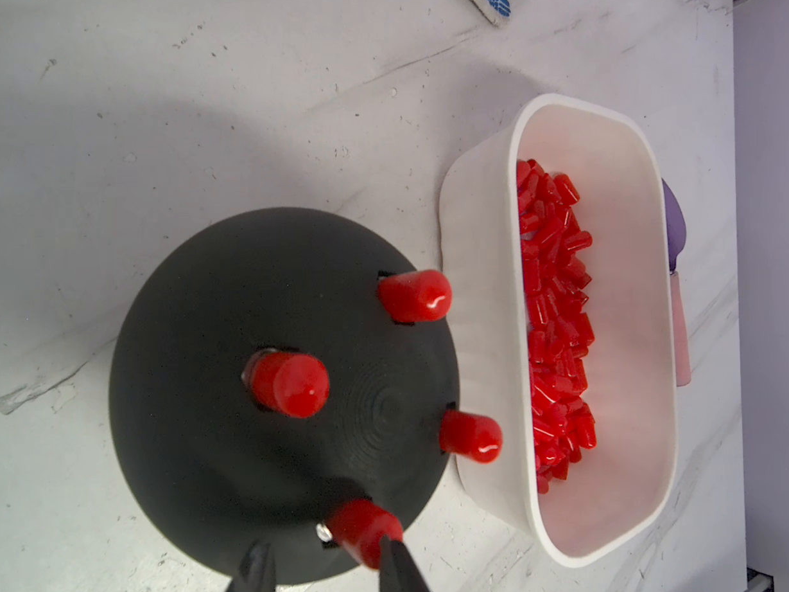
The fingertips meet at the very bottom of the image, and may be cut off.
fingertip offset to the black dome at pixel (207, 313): left by 3 centimeters; up by 4 centimeters; forward by 3 centimeters
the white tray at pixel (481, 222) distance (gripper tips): 19 centimeters
